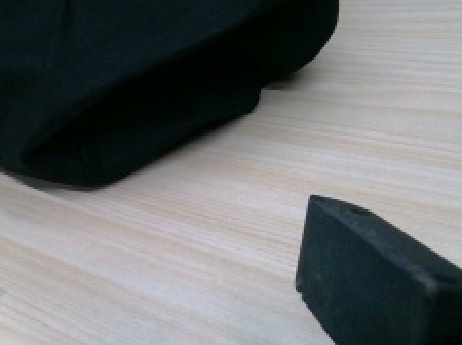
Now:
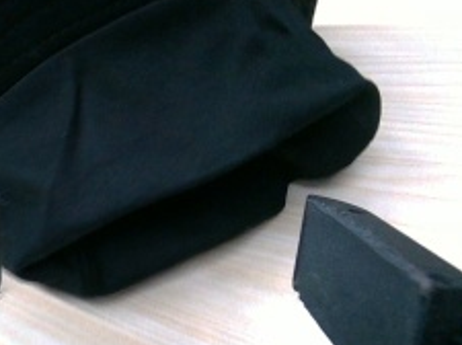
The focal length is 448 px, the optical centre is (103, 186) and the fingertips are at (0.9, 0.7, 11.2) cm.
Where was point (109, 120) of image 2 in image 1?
[98, 6]
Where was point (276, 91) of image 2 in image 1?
out of view
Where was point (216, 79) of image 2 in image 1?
out of view
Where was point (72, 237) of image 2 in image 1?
[72, 113]
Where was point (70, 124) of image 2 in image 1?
[63, 13]
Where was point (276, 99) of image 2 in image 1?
out of view
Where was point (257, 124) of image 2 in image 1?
[231, 2]
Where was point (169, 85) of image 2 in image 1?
out of view
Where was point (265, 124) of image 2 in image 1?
[238, 2]
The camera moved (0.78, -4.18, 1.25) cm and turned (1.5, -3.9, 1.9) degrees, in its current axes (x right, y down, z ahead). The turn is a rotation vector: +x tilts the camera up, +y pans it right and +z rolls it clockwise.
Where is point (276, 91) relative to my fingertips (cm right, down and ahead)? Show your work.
In image 1: out of view, so can't triangulate
Estimated depth ≈ 17.2 cm
Right of the camera = (x - centre x) * depth / focal length = (276 - 103) * 17.2 / 448 = 6.6 cm
Down from the camera = (y - centre y) * depth / focal length = (91 - 186) * 17.2 / 448 = -3.6 cm
Offset = (right, down, depth) - fingertips = (6.6, -3.6, 17.2) - (0.9, 0.7, 11.2) = (5.7, -4.3, 6.0) cm
Would closing now pinch that exact spot? no
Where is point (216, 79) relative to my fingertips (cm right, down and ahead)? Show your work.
In image 1: out of view, so can't triangulate
Estimated depth ≈ 17.9 cm
Right of the camera = (x - centre x) * depth / focal length = (216 - 103) * 17.9 / 448 = 4.5 cm
Down from the camera = (y - centre y) * depth / focal length = (79 - 186) * 17.9 / 448 = -4.3 cm
Offset = (right, down, depth) - fingertips = (4.5, -4.3, 17.9) - (0.9, 0.7, 11.2) = (3.6, -5.0, 6.7) cm
Would closing now pinch that exact spot? no
